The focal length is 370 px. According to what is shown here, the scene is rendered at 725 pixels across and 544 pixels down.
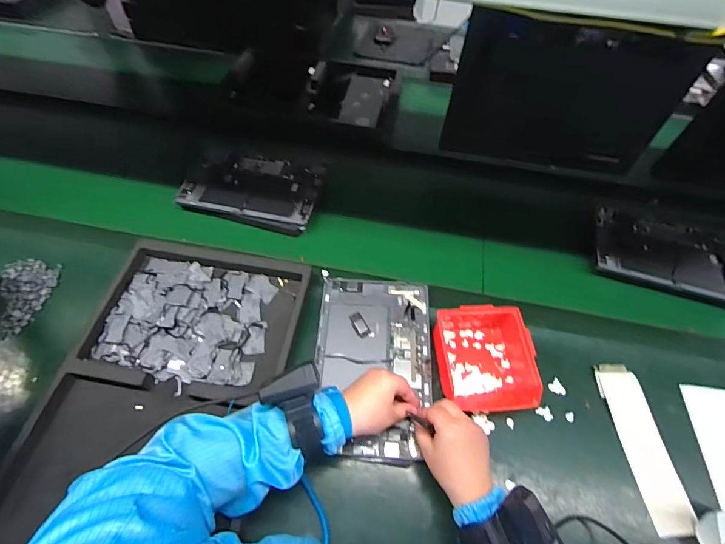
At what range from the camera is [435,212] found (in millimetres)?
814

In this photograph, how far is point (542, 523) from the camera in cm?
34.7

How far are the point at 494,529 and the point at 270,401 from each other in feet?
0.872

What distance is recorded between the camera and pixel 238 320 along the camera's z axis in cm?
55.0

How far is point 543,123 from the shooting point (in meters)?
0.652

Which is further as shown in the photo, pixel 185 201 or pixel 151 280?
pixel 185 201

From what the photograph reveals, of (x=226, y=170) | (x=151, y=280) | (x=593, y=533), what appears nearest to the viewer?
(x=593, y=533)

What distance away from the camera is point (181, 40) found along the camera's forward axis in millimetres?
996

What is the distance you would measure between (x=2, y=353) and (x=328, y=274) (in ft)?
1.578

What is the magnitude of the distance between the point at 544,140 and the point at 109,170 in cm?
124.9

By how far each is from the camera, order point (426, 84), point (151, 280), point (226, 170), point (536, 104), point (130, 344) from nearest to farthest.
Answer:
point (130, 344), point (151, 280), point (536, 104), point (226, 170), point (426, 84)

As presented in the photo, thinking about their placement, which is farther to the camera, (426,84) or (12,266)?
(426,84)

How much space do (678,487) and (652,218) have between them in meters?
0.461

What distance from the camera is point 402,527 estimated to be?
43.9 centimetres

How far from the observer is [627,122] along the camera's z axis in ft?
2.039

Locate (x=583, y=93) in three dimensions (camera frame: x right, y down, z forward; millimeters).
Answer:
(358, -288, 594)

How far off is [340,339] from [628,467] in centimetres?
40.9

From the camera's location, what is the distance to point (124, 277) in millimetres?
564

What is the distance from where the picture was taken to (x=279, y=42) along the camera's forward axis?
39.02 inches

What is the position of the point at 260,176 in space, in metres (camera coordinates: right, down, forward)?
(-0.199, -0.185, 0.716)

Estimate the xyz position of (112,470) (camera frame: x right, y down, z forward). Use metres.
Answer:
(-0.216, 0.172, 0.316)

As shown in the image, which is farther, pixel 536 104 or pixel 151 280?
pixel 536 104

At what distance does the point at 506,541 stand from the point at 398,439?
6.14 inches
